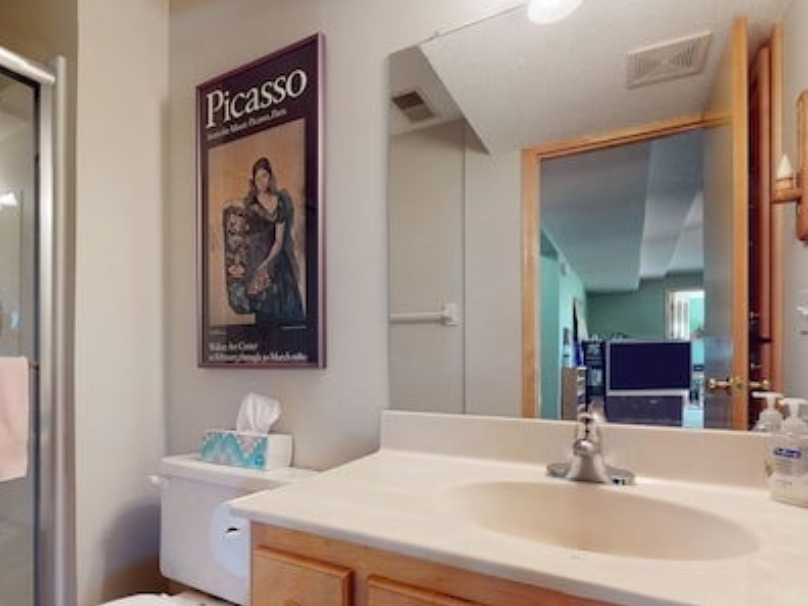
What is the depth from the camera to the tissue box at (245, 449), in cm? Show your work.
Opposite edges: (200, 446), (292, 453)
Actual size parallel to the image plane ≈ 24.2 cm
Apparent size = √((292 − 200)² + (453 − 446)²) = 92 px
Focal length ≈ 500 px
Distance from the camera = focal length × actual size ÷ apparent size = 500 × 24.2 ÷ 92 = 131.5 cm
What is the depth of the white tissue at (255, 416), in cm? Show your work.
Opposite edges: (237, 413), (281, 413)
Actual size parallel to the image plane ≈ 12.2 cm
Apparent size = 281 − 237 = 44 px
Distance from the camera = focal length × actual size ÷ apparent size = 500 × 12.2 ÷ 44 = 138.6 cm
